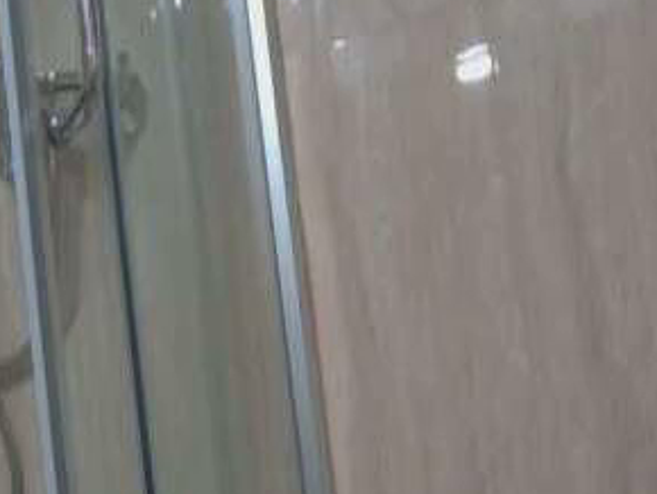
Comparing the spot at <48, 103> with the spot at <508, 275>, the nearer to the camera is the spot at <48, 103>.
The distance separating the spot at <48, 103> and the spot at <245, 404> is roughly 12.5 inches.
The spot at <266, 488> appears at a camera distance of 33.0 inches.
Along the camera's viewing axis, the spot at <585, 418> is 33.5 inches out.
As the crow flies, the spot at <275, 388> to the spot at <266, 488> is 4.2 inches.
